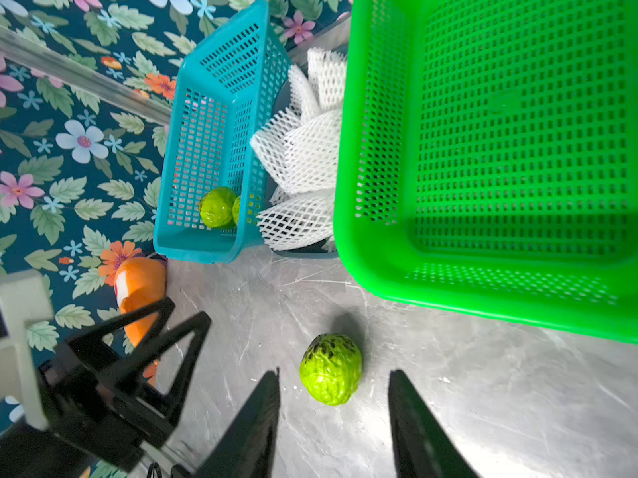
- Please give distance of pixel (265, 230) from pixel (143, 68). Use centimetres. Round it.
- 53 centimetres
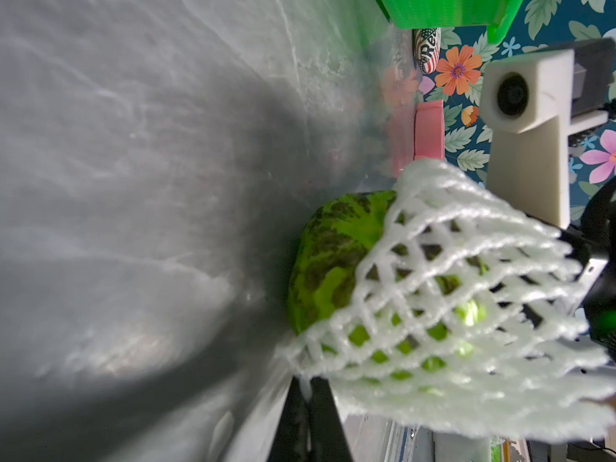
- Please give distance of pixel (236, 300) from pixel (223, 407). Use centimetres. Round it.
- 3 centimetres
